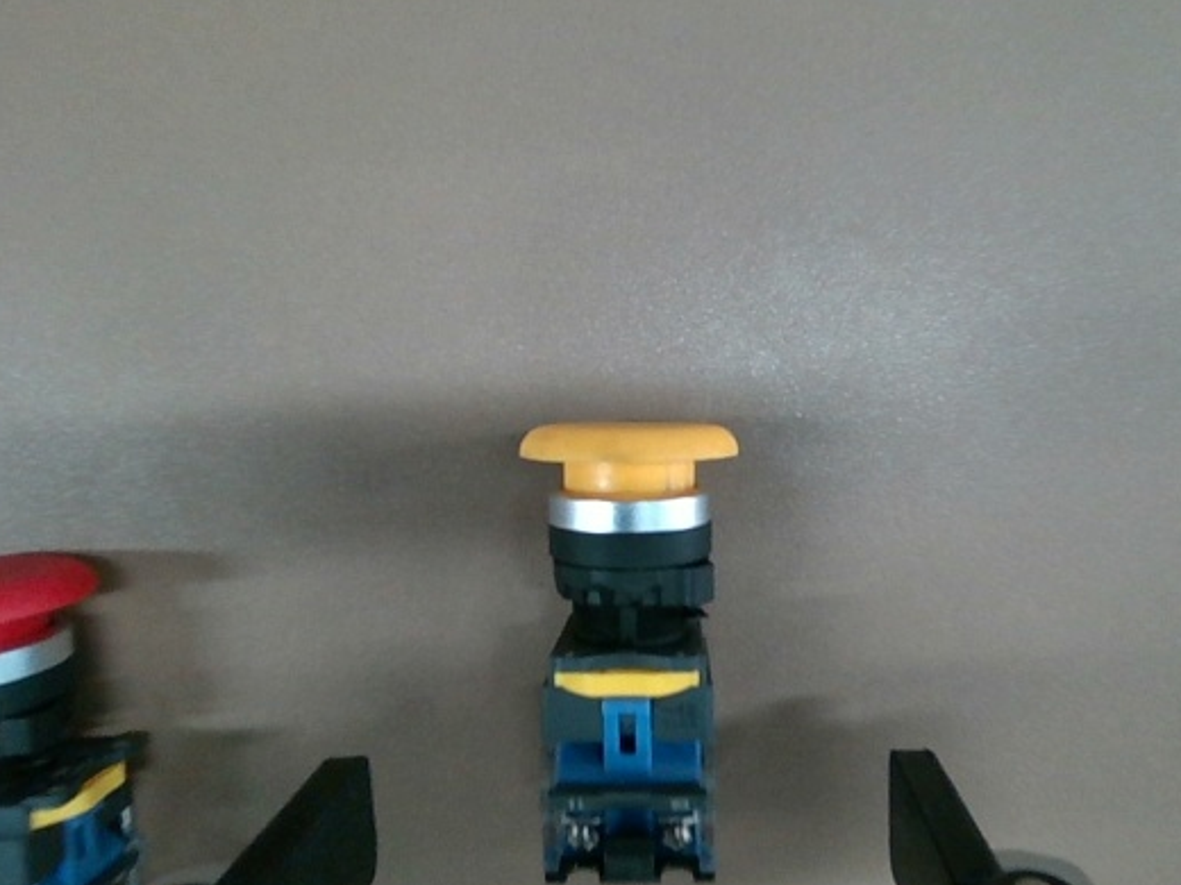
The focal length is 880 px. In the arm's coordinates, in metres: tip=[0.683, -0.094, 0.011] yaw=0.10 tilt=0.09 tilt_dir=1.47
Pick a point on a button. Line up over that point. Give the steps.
Button: at (627, 654)
Spot straight below the gripper: (630, 770)
Offset right in the image ≈ 0.000 m
Offset up in the image ≈ 0.024 m
Image right, in the arm's axes = (cos(yaw), sin(yaw)) = (cos(0.10), sin(0.10)) = (0.995, 0.100)
Image up, in the arm's axes = (-sin(yaw), cos(yaw)) = (-0.100, 0.995)
Move = offset right × image right + offset up × image up = 0.000 × (0.995, 0.100) + 0.024 × (-0.100, 0.995) = (-0.002, 0.024) m
Target = tip + move = (0.683, -0.094) + (-0.002, 0.024) = (0.681, -0.070) m
Distance to move = √((-0.002)² + 0.024²) = 0.024 m
Lined up to begin with (within 0.02 m)? 0.024 ≥ 0.02, so no
